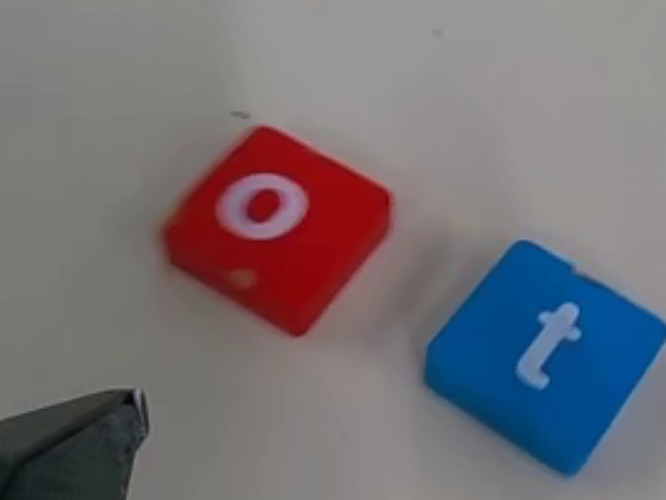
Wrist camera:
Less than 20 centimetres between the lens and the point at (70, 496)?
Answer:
yes
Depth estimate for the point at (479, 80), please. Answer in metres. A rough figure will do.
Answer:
0.23 metres
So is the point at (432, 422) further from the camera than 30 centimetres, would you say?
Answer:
no
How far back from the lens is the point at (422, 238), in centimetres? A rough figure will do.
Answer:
20 centimetres
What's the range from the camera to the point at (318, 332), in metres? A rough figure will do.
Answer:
0.19 metres
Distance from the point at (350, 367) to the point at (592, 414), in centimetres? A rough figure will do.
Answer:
5 centimetres
